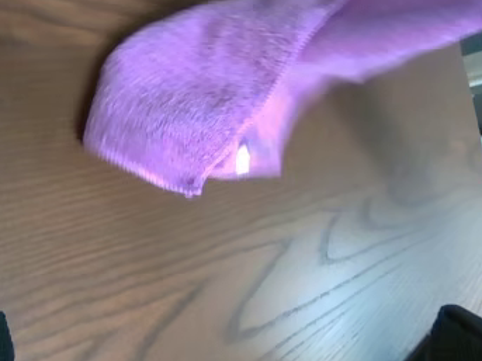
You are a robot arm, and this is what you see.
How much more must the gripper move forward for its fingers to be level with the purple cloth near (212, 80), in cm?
About 20 cm.

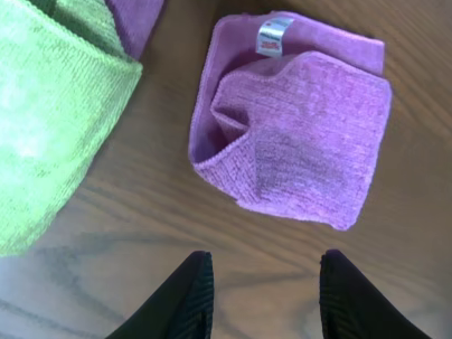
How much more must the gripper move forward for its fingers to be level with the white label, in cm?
About 21 cm.

